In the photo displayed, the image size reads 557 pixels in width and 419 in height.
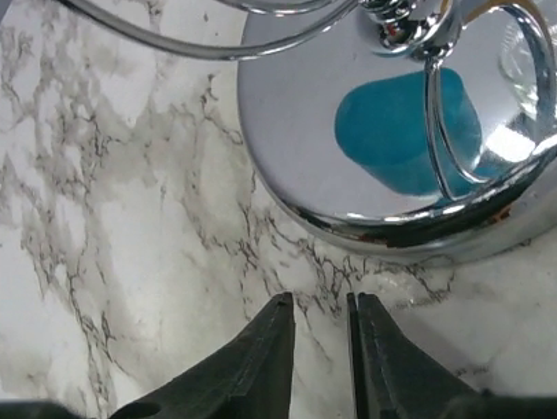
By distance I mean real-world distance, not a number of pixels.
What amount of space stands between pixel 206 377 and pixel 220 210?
0.437 feet

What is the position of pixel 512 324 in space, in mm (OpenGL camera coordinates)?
(62, -31, -135)

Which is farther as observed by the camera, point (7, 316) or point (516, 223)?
point (7, 316)

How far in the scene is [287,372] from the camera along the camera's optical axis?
0.14m

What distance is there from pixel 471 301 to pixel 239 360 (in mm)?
76

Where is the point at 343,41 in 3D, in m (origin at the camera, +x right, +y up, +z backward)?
(0.020, 0.051, -0.165)

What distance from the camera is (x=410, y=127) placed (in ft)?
0.47

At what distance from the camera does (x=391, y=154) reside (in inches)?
5.70

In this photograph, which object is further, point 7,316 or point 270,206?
point 7,316

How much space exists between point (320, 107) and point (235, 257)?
72 mm

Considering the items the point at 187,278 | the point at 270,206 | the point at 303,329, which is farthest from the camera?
the point at 187,278

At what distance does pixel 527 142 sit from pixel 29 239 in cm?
28.4

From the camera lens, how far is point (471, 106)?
0.436 ft

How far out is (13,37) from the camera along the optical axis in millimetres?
403

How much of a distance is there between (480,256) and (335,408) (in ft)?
0.22

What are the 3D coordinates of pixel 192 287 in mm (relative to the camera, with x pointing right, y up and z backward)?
(-34, -32, -222)

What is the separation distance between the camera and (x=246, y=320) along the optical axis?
0.652ft

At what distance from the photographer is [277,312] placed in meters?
0.13

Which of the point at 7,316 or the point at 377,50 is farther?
the point at 7,316

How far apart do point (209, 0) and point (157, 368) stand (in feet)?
0.55

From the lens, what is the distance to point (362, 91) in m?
0.16

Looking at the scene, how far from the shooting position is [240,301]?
0.665 feet

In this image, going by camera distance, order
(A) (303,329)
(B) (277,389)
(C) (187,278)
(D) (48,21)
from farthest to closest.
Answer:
(D) (48,21) → (C) (187,278) → (A) (303,329) → (B) (277,389)
